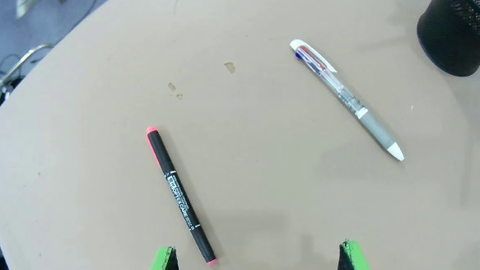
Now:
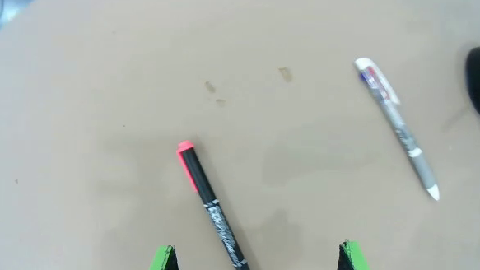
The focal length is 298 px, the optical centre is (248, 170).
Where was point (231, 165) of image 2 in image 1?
[188, 143]
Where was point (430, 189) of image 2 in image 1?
[389, 149]
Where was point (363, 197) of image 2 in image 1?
[312, 162]
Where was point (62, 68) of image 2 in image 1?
[73, 88]
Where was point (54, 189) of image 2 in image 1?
[63, 176]
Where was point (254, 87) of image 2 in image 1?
[204, 80]
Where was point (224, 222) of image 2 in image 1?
[179, 189]
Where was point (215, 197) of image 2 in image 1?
[173, 168]
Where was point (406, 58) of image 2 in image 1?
[342, 33]
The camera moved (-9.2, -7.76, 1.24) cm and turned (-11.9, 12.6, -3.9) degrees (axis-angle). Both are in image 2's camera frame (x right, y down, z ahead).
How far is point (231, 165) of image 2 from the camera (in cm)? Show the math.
Same point in image 1: (188, 143)
Lens distortion: small
Corrected for the turn = (188, 143) rotated by (11.9, -12.6, 3.9) degrees = (115, 67)
Disparity in x = 115 - 231 = -116 px
Pixels from centre = 115 - 248 = -133 px
Depth = (focal length * move right - pixels from centre * move ahead) / disparity = (298 * (-9.2) - (-133) * 1.24) / (-116) = (-2741.6 - (-164.92)) / (-116) = -2576.68 / (-116) = 22.2 cm
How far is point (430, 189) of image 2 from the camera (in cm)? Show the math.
Same point in image 1: (389, 149)
Lens distortion: too large to triangulate
Depth ≈ 22.9 cm
